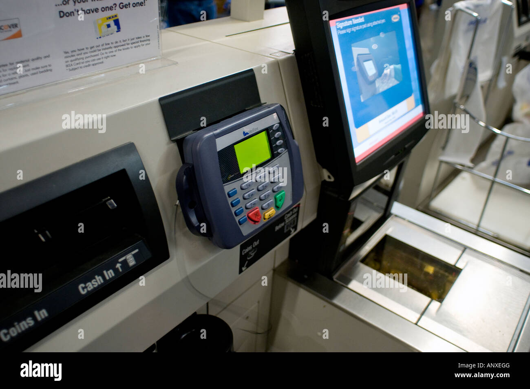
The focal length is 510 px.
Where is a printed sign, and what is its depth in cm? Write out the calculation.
Location: (268, 238)
Edges: (239, 263), (299, 209)
Size in pixels = sqrt((299 - 239)**2 + (263 - 209)**2) = 81 px
True size ~ 13.0 cm
Depth = focal length * true size / size in pixels = 510 * 13.0 / 81 = 81.9 cm
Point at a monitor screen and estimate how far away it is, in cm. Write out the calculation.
Location: (389, 70)
Edges: (376, 10), (380, 147)
Size in pixels = sqrt((380 - 376)**2 + (147 - 10)**2) = 137 px
True size ~ 22.5 cm
Depth = focal length * true size / size in pixels = 510 * 22.5 / 137 = 83.8 cm
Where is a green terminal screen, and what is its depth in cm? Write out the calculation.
Location: (252, 152)
Edges: (238, 165), (266, 137)
Size in pixels = sqrt((266 - 238)**2 + (165 - 137)**2) = 40 px
True size ~ 5.3 cm
Depth = focal length * true size / size in pixels = 510 * 5.3 / 40 = 67.6 cm
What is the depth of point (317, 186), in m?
0.881
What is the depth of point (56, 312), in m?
0.576
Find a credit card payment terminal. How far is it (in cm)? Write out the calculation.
Location: (239, 175)
Edges: (196, 234), (285, 113)
Size in pixels = sqrt((285 - 196)**2 + (234 - 113)**2) = 150 px
True size ~ 20.1 cm
Depth = focal length * true size / size in pixels = 510 * 20.1 / 150 = 68.3 cm
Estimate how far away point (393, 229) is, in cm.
113.3
